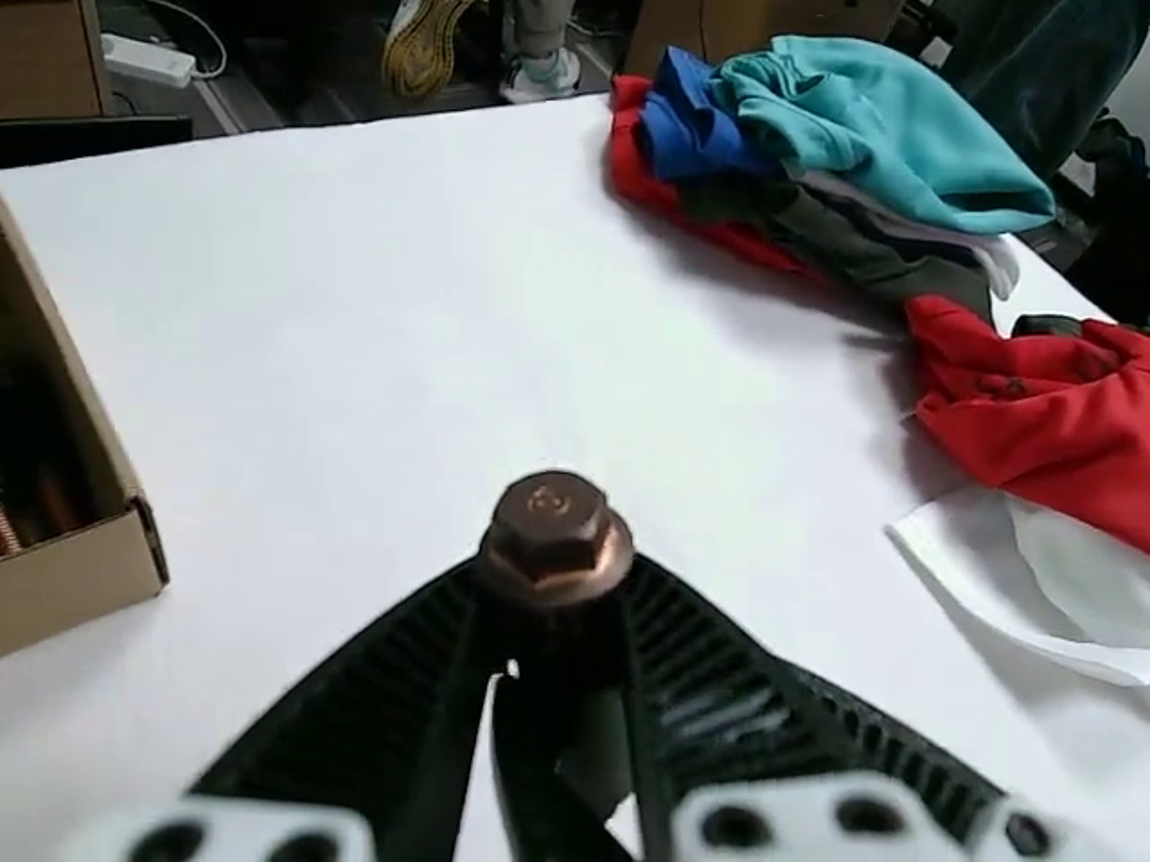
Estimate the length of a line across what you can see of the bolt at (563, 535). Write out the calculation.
Physical size ≈ 2.0 cm
Endpoints: (534, 610), (585, 479)
Apparent size = √((585 − 534)² + (610 − 479)²) = 141 px
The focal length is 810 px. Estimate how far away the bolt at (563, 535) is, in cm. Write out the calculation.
Depth = focal length × physical size / apparent size = 810 × 2.0 / 141 = 11.5 cm
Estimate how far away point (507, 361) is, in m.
0.321
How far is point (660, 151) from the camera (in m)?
0.386
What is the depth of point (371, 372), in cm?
30.0
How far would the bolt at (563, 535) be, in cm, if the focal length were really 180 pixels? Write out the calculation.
Depth = focal length × physical size / apparent size = 180 × 2.0 / 141 = 2.6 cm
